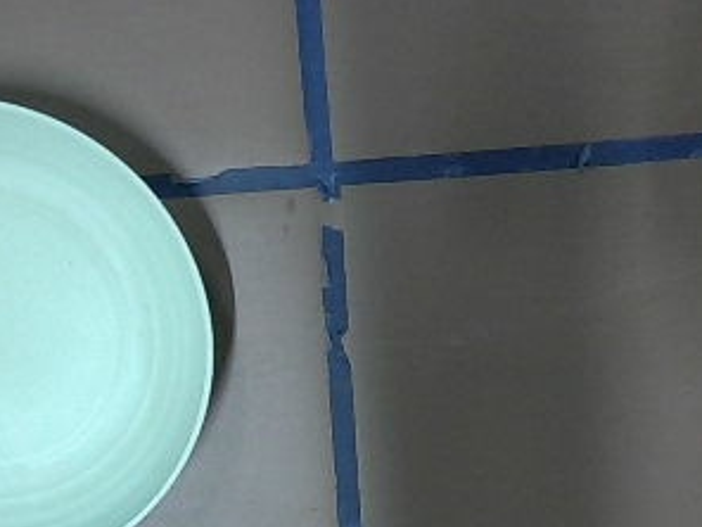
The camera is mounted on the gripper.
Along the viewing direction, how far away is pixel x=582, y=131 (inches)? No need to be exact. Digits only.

18

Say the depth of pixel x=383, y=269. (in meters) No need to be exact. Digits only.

0.46

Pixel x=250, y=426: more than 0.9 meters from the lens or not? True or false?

False

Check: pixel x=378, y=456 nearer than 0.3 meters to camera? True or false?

False

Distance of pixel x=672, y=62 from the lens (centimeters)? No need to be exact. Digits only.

45

